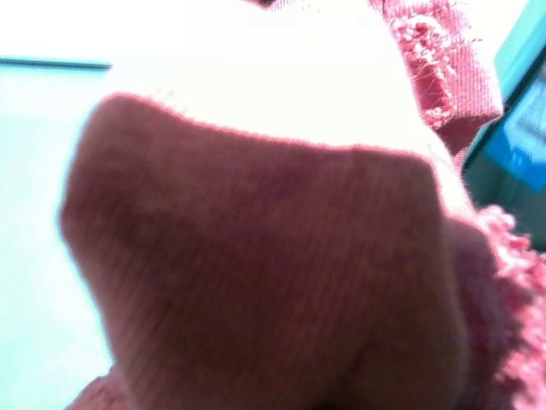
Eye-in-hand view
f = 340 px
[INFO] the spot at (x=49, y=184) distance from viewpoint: 91.2 cm
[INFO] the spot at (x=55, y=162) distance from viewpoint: 98.3 cm
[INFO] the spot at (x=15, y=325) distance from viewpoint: 62.1 cm
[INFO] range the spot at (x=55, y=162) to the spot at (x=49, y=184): 10.4 cm
